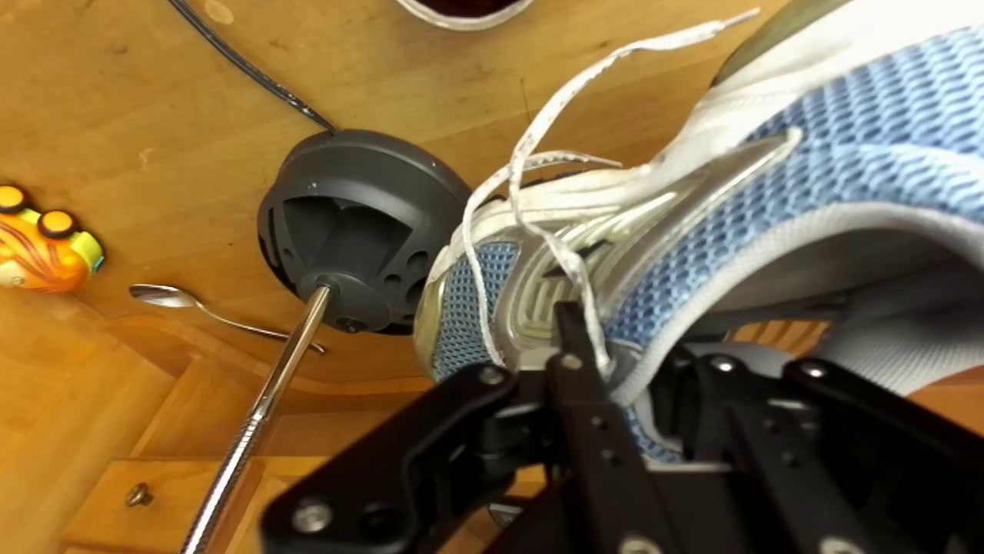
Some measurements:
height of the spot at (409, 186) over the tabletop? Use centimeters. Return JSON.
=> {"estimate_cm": 3.7}
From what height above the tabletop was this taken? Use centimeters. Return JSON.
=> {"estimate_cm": 30.3}
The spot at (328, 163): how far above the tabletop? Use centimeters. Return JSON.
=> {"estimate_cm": 3.3}
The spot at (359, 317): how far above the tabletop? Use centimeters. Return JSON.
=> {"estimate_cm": 9.2}
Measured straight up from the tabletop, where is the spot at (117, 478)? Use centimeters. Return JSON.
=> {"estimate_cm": 17.4}
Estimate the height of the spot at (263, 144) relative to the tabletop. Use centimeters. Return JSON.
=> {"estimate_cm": 0.0}
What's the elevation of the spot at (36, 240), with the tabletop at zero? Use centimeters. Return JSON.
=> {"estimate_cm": 3.5}
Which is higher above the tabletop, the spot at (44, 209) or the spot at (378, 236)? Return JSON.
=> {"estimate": "spot at (378, 236)"}
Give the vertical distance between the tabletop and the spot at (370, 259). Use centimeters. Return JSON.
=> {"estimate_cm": 6.9}
